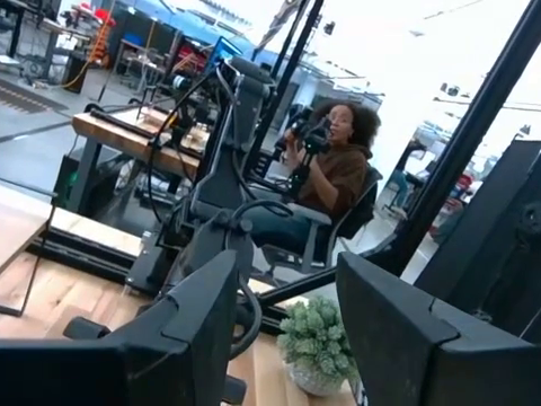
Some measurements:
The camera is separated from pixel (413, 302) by 0.072 metres.
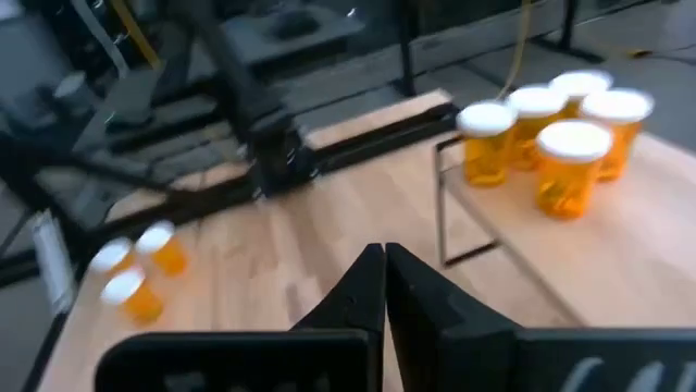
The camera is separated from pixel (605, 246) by 0.253 metres.
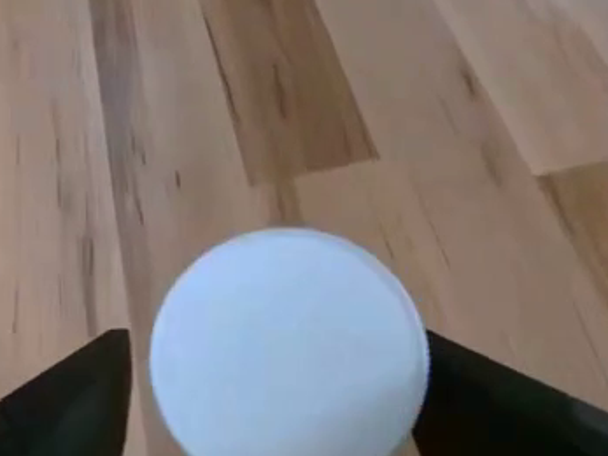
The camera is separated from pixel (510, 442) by 0.075 metres.
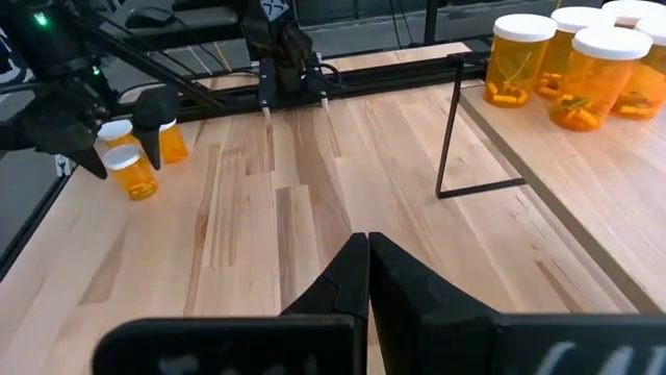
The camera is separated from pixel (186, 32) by 0.831 metres.
